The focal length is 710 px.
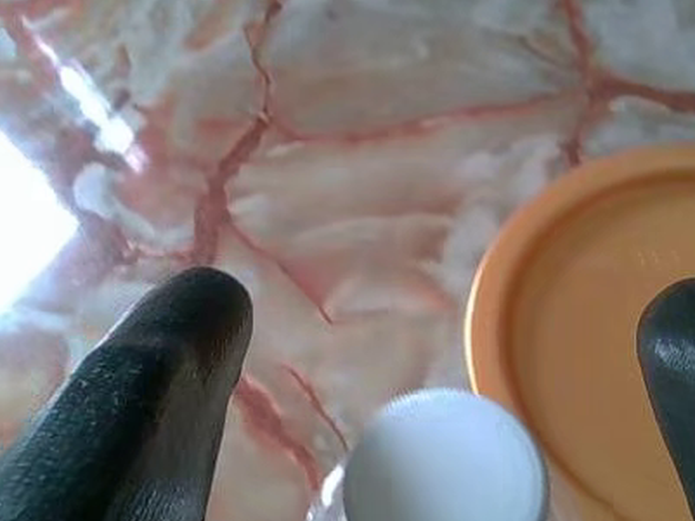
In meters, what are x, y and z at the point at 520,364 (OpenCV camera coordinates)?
(0.047, 0.028, 0.189)

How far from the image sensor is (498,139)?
30.4cm

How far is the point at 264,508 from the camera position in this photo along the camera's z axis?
23.2 cm

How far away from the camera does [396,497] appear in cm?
9.9

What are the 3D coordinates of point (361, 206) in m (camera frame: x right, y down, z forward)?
(0.006, -0.023, 0.298)

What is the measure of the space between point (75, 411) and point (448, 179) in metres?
0.245

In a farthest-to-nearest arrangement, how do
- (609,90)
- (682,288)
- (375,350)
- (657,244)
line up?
(609,90) → (375,350) → (657,244) → (682,288)

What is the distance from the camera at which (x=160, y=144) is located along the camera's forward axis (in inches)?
13.55

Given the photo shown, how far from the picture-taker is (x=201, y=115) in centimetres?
35.0

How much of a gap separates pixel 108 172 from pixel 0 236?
5.5 centimetres

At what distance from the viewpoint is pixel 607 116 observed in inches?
11.79

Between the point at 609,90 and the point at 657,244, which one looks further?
the point at 609,90

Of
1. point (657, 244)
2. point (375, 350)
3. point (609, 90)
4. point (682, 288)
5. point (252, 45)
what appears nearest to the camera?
point (682, 288)

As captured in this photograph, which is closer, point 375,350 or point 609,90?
point 375,350

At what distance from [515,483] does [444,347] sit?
15.9cm

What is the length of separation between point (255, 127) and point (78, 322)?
0.118 metres

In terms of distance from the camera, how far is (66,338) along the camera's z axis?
0.289 m

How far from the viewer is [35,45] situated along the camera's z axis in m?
0.410

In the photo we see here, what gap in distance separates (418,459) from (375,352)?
157 millimetres

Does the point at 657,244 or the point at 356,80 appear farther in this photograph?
the point at 356,80

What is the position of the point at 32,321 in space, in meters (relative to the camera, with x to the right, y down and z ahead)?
(-0.129, 0.025, 0.299)

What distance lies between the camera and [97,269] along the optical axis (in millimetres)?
307

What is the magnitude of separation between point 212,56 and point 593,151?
0.200 metres
